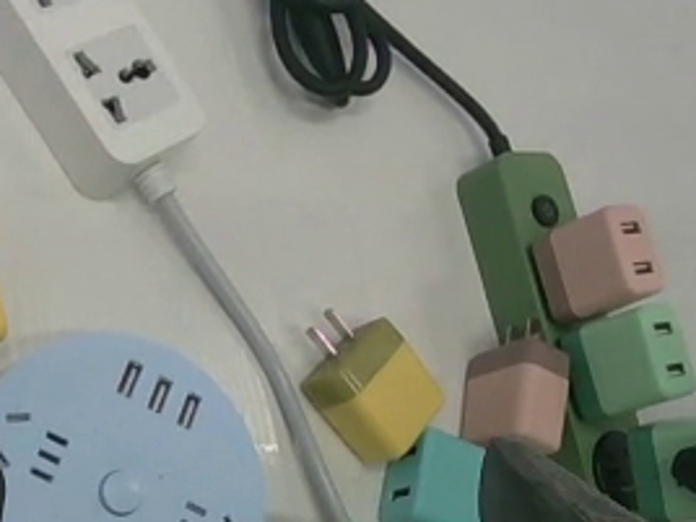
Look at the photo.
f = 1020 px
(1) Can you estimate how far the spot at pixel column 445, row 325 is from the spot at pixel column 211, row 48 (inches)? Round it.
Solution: 6in
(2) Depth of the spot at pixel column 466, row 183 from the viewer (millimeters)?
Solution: 495mm
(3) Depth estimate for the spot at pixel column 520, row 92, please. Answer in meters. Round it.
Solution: 0.55m
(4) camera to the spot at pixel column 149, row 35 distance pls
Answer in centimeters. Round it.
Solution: 38cm
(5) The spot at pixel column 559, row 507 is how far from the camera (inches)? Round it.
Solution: 4in
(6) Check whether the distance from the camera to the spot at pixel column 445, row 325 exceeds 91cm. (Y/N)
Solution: N
